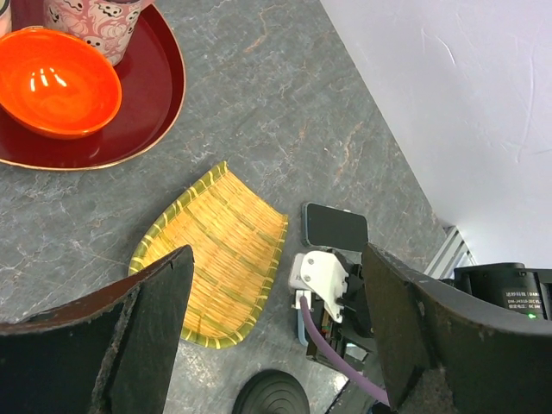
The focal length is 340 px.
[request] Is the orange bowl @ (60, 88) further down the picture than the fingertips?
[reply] nope
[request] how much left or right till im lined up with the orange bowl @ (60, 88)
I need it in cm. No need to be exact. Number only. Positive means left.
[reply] +23
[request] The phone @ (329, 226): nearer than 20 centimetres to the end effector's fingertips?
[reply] nope
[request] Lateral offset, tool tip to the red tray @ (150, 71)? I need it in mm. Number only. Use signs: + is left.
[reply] +172
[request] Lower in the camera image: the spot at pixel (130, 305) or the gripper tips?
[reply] the spot at pixel (130, 305)
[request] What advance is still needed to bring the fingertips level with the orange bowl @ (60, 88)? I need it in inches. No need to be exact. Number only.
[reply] 9
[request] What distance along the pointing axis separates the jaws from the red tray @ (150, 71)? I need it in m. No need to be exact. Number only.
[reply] 0.35
